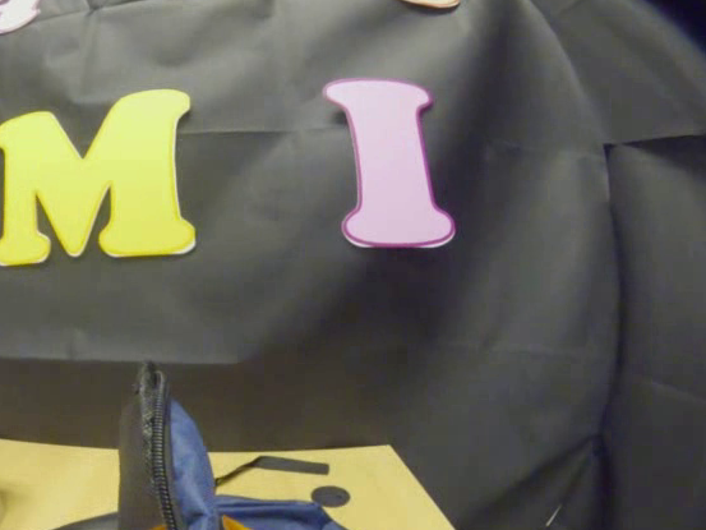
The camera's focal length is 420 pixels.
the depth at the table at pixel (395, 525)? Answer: 44.9 centimetres.
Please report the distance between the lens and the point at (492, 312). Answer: 64.0 centimetres.
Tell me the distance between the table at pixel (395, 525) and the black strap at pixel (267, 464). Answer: 23.2 centimetres.
